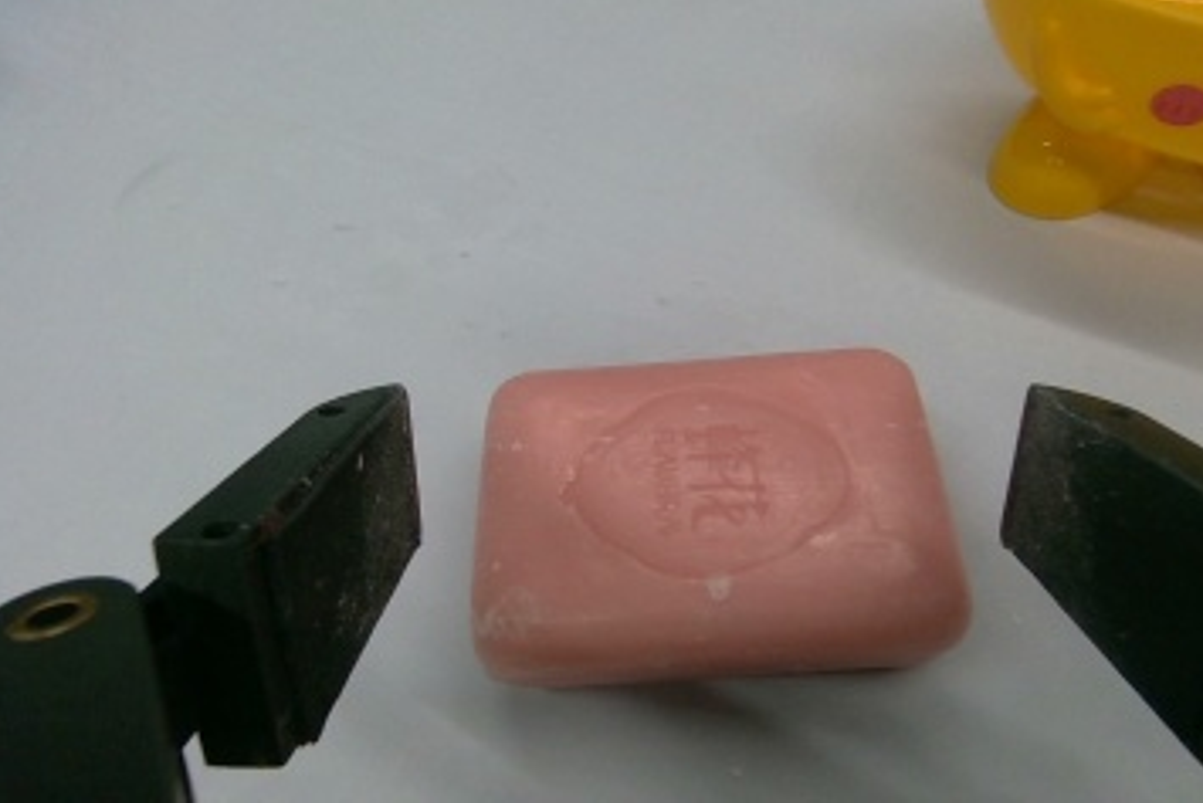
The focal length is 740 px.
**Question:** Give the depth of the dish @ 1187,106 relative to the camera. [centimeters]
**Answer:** Its depth is about 13.7 centimeters.

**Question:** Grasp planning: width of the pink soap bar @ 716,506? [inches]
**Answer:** That'd be about 2.1 inches.

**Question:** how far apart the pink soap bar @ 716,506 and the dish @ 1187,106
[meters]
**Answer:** Somewhere around 0.117 meters.

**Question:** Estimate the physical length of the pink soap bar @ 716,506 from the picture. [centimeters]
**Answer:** I'd guess 7.5 centimeters.

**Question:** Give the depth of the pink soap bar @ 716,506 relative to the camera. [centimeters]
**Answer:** Looks like 11.7 centimeters.

